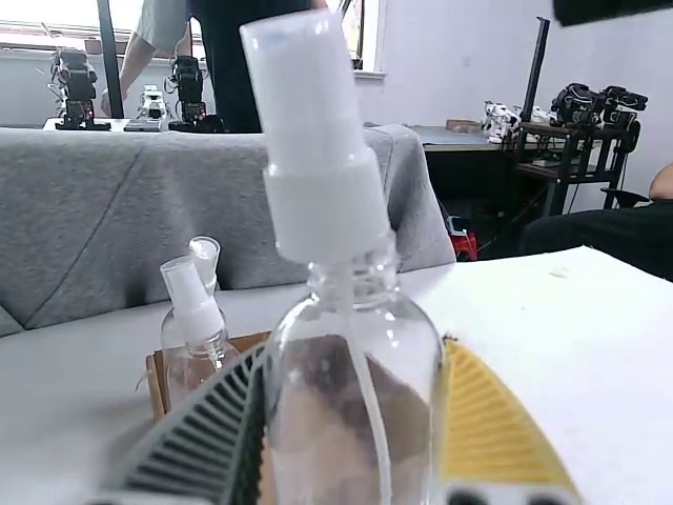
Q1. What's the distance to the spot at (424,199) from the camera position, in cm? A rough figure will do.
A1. 56 cm

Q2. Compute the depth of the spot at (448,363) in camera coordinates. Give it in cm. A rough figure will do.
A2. 10 cm

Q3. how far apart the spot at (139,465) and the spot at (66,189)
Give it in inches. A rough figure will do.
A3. 15 in

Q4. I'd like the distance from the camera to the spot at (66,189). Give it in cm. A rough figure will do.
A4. 40 cm

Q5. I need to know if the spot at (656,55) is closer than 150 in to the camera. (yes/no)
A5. Yes

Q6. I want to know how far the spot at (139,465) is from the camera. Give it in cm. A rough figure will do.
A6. 8 cm

